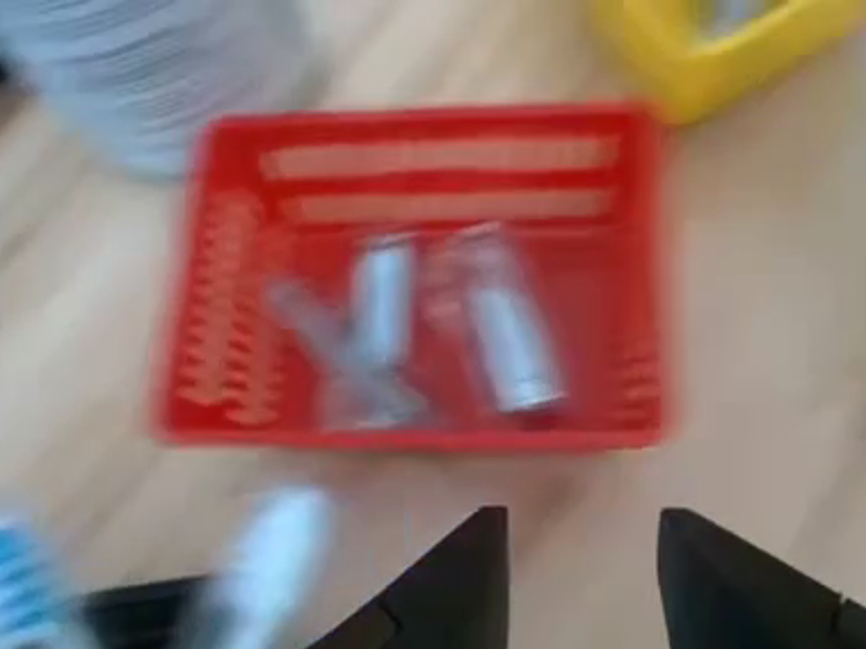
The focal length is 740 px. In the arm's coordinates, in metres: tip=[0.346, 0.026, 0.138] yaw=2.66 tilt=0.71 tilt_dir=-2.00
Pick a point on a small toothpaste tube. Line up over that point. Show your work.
Small toothpaste tube: pixel (252, 597)
Where the gripper would land: (573, 631)
Error right in the picture ≈ -0.084 m
Error up in the picture ≈ 0.003 m
Picture right, in the arm's axes = (cos(yaw), sin(yaw)) = (cos(2.66), sin(2.66)) = (-0.886, 0.463)
Picture up, in the arm's axes = (-sin(yaw), cos(yaw)) = (-0.463, -0.886)
Move = error right * picture right + error up * picture up = -0.084 * (-0.886, 0.463) + 0.003 * (-0.463, -0.886) = (0.073, -0.042) m
New position = tip + move = (0.346, 0.026) + (0.073, -0.042) = (0.419, -0.016) m
Distance to move = sqrt(0.073^2 + (-0.042)^2) = 0.084 m
Lined up to begin with (within 0.02 m)? 0.084 >= 0.02, so no
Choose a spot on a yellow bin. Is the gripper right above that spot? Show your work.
Yellow bin: pixel (693, 67)
Where the gripper would land: (573, 631)
Error right in the picture ≈ 0.044 m
Error up in the picture ≈ 0.175 m
Picture right, in the arm's axes = (cos(yaw), sin(yaw)) = (cos(2.66), sin(2.66)) = (-0.886, 0.463)
Picture up, in the arm's axes = (-sin(yaw), cos(yaw)) = (-0.463, -0.886)
Move = error right * picture right + error up * picture up = 0.044 * (-0.886, 0.463) + 0.175 * (-0.463, -0.886) = (-0.120, -0.135) m
New position = tip + move = (0.346, 0.026) + (-0.120, -0.135) = (0.226, -0.109) m
Distance to move = sqrt((-0.120)^2 + (-0.135)^2) = 0.181 m
Lined up (within 0.02 m)? 0.181 >= 0.02, so no
